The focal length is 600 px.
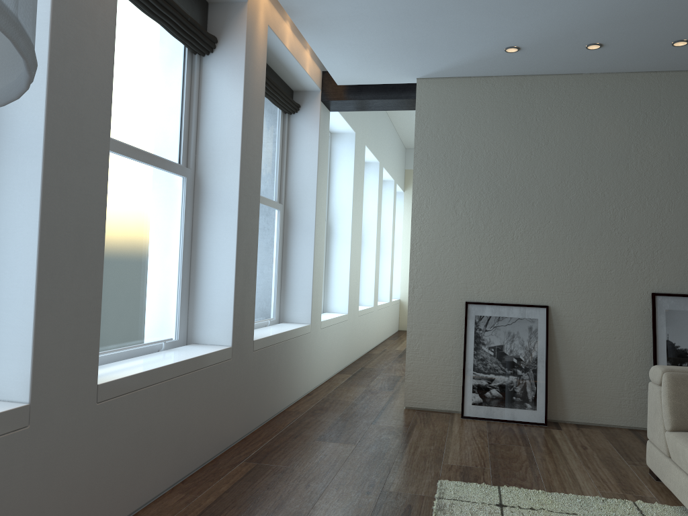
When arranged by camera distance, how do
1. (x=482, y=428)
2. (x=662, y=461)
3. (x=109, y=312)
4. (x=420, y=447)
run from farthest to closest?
(x=482, y=428)
(x=420, y=447)
(x=662, y=461)
(x=109, y=312)

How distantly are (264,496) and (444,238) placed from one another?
9.63 ft

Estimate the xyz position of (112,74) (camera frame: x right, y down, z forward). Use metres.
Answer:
(-0.99, -0.79, 2.56)

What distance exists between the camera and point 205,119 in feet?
13.3

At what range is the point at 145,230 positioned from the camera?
348 centimetres

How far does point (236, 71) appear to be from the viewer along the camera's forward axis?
401cm

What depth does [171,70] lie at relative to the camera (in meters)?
3.78

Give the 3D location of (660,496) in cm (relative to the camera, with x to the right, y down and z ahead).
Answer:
(180, 136, 339)

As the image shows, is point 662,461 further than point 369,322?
No

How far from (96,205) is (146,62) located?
1.38m

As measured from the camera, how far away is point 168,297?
12.4 ft

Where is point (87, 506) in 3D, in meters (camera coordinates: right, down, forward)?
(-1.08, 1.04, 2.49)

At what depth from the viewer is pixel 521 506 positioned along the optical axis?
3097mm

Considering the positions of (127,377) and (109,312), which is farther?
(109,312)

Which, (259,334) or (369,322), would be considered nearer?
(259,334)

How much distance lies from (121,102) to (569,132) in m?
3.68

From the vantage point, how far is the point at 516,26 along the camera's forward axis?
4.24 meters

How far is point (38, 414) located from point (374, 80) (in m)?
4.28

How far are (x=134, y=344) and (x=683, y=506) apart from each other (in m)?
3.13

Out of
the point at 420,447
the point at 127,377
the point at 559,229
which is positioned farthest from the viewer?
the point at 559,229

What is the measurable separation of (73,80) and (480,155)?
374 cm

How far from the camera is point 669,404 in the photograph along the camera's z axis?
3.41 metres

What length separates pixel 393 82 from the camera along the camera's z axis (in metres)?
5.60
